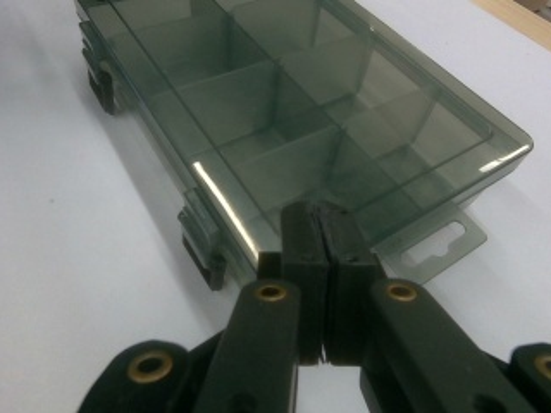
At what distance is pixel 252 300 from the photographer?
0.068 m

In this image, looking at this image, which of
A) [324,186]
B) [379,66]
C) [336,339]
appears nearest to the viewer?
[336,339]

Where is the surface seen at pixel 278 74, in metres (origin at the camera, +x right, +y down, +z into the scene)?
(0.001, -0.063, 0.178)

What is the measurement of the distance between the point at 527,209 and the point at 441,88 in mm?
81

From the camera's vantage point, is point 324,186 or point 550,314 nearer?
point 324,186

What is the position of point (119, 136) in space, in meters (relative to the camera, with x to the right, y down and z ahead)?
(-0.082, -0.037, 0.196)

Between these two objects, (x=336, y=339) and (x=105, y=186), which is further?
(x=105, y=186)

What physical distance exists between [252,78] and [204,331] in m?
0.112

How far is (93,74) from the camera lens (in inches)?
7.35

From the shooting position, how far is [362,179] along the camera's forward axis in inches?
5.50

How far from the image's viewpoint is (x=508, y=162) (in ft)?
0.494

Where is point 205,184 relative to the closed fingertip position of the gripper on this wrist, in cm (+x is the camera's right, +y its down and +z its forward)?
(-3.3, -1.4, 1.6)

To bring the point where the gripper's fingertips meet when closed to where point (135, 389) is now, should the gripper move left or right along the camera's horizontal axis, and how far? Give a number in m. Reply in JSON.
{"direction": "left", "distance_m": 0.029}

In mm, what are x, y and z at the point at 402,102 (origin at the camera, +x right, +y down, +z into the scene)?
(57, -47, 168)

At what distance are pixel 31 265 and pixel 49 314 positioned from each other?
24 mm

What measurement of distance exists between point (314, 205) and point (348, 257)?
0.083 feet

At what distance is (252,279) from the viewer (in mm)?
102

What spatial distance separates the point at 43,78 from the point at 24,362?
16.1cm

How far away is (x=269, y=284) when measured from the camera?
7.3 cm

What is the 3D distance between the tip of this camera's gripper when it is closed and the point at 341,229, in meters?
0.024

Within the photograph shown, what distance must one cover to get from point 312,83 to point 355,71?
1.19 inches

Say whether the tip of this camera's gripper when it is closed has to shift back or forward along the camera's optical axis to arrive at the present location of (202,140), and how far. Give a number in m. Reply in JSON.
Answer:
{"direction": "forward", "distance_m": 0.027}

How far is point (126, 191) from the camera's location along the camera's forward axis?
0.177 meters

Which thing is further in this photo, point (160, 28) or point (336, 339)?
point (160, 28)

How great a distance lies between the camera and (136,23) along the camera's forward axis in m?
0.190

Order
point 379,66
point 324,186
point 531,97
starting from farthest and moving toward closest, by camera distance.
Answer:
point 531,97 > point 379,66 > point 324,186

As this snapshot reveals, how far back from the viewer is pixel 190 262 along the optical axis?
0.525 ft
